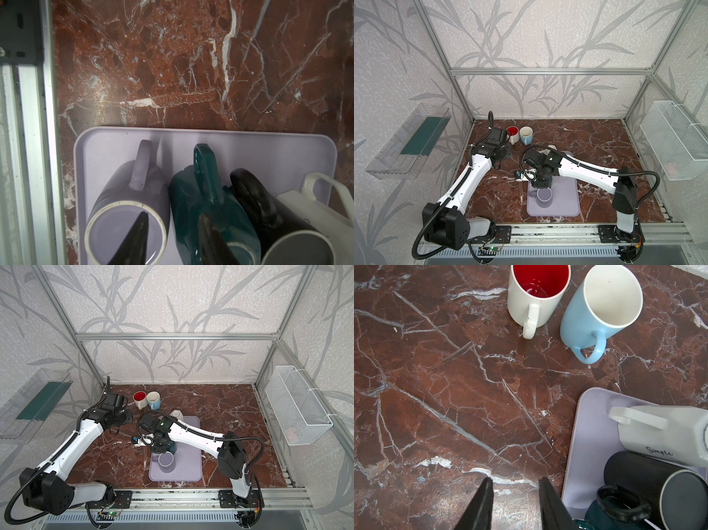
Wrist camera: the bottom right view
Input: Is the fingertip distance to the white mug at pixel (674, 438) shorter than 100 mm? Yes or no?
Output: no
